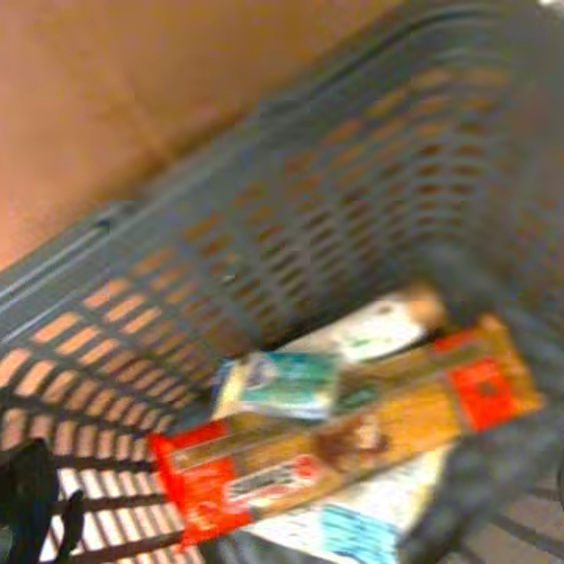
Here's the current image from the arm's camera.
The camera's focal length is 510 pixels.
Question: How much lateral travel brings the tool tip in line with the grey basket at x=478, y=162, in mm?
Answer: right: 123 millimetres

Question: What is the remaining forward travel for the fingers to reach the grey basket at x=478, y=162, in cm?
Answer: 30.6 centimetres

